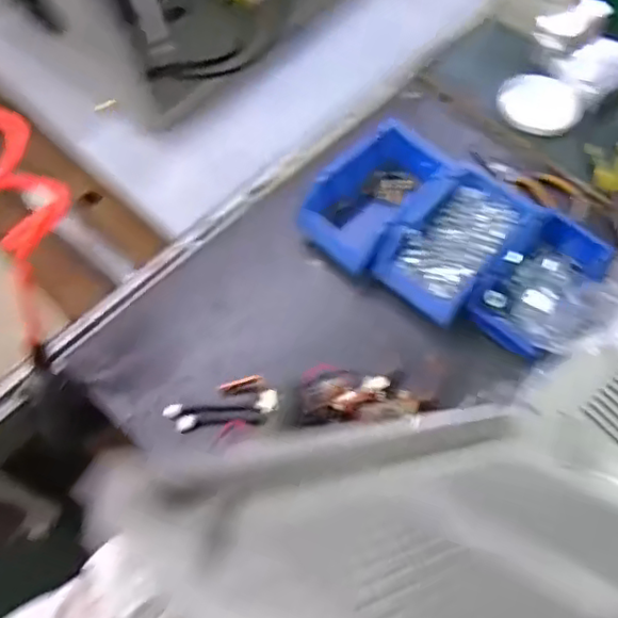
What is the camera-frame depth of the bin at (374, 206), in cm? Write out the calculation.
Opposite edges: (418, 135), (318, 249)
True size parallel to the image plane: about 18.9 cm
Size in the image = sqrt((418 - 318)^2 + (249 - 135)^2) = 152 px
Focal length: about 670 px
Distance = focal length * true size / size in the image = 670 * 18.9 / 152 = 83.3 cm
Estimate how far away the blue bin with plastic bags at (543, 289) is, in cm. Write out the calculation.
Opposite edges: (581, 226), (493, 341)
True size parallel to the image plane: about 17.4 cm
Size in the image = sqrt((581 - 493)^2 + (341 - 226)^2) = 145 px
Distance = focal length * true size / size in the image = 670 * 17.4 / 145 = 80.4 cm
